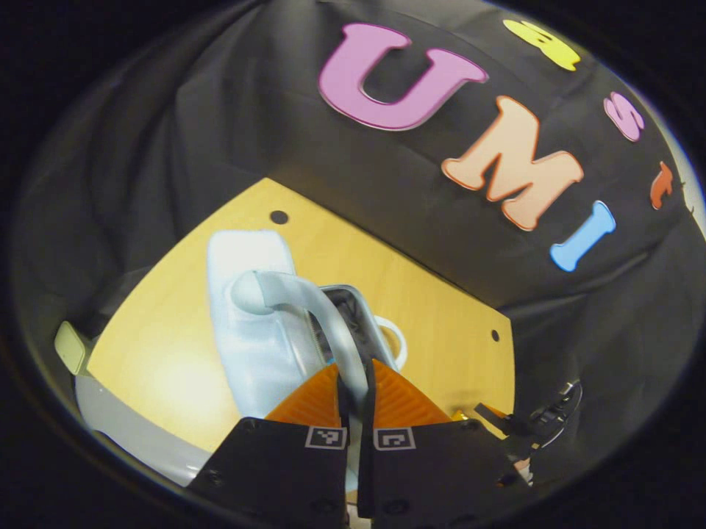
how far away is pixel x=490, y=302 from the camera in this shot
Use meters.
0.796 meters

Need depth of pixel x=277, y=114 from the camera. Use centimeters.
47.4 centimeters

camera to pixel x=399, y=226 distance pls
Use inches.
26.4 inches

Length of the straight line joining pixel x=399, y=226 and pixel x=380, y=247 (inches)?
4.4 inches

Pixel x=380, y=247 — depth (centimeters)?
75.0 centimeters

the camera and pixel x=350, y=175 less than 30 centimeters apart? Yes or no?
no

